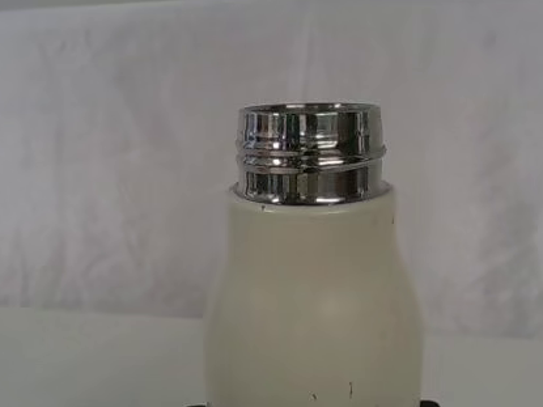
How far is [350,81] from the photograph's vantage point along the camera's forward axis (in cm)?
49.5

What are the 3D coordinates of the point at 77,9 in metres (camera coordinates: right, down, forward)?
(-0.197, -0.196, 0.552)

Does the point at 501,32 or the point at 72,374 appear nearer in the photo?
the point at 72,374

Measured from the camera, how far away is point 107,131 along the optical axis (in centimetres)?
56.4

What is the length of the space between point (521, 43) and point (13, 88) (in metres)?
0.512

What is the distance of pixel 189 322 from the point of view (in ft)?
1.695

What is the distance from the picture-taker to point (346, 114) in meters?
0.130

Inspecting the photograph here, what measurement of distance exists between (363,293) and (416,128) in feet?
1.270

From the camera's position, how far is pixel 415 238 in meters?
0.514

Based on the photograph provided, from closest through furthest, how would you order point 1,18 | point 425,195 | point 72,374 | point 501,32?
point 72,374
point 501,32
point 425,195
point 1,18

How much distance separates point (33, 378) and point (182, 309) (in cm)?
19.8

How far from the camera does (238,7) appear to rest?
0.507 meters

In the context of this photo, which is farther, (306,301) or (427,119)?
(427,119)

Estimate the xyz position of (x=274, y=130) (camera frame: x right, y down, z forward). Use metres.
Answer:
(0.001, -0.018, 0.131)

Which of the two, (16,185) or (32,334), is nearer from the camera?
(32,334)

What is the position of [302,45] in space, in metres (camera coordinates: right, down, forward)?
(0.030, -0.147, 0.497)

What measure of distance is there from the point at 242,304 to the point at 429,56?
404 millimetres

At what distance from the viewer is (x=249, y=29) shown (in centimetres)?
50.6

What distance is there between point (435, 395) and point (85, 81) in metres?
0.456

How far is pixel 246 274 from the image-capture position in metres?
0.137

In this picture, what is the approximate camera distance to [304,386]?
0.131m

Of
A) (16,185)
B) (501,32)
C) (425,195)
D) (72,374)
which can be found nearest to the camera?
(72,374)

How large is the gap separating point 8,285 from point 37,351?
0.686 feet
